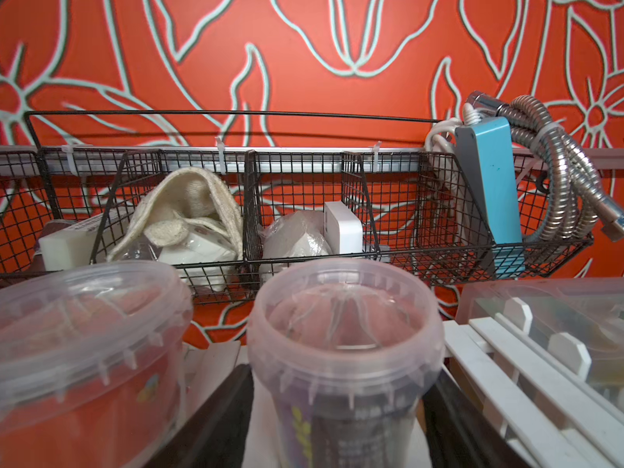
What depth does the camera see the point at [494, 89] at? About 35.8 centimetres from the camera.
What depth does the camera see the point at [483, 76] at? About 35.2 centimetres from the camera.
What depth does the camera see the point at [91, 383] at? About 8.0 centimetres from the camera.
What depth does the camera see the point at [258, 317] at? About 8.9 centimetres from the camera.
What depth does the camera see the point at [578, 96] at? About 37.1 centimetres from the camera.
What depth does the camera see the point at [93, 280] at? About 11.8 centimetres from the camera.
